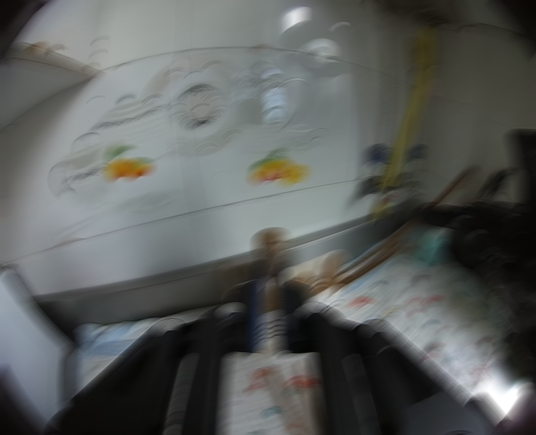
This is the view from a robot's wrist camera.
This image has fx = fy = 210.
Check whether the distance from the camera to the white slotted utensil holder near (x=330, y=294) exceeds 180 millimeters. Yes
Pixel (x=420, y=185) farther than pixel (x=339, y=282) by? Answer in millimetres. 206
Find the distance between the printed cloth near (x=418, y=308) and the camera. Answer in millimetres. 356
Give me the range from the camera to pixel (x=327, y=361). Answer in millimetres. 50
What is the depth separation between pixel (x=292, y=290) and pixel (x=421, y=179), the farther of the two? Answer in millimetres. 444
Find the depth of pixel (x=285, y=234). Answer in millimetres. 419
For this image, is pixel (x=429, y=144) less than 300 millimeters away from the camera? No
